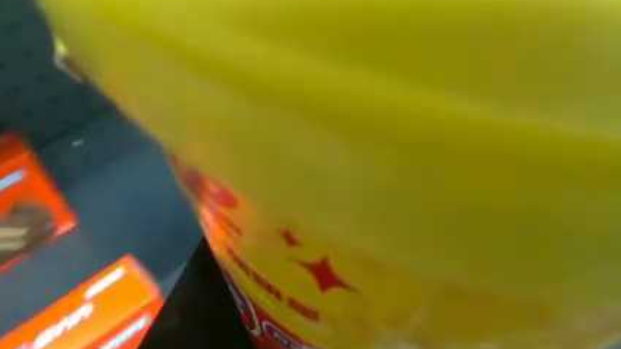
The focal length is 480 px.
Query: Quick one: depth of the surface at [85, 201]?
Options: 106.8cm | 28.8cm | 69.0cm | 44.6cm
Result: 44.6cm
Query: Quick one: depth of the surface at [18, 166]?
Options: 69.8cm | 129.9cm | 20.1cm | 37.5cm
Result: 37.5cm
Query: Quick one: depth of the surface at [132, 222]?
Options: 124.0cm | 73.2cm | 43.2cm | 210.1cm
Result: 43.2cm
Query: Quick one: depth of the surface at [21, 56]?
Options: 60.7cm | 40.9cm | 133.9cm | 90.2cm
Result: 40.9cm
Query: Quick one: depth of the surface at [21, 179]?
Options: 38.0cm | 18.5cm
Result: 38.0cm
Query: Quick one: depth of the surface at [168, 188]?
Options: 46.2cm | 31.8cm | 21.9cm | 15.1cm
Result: 46.2cm
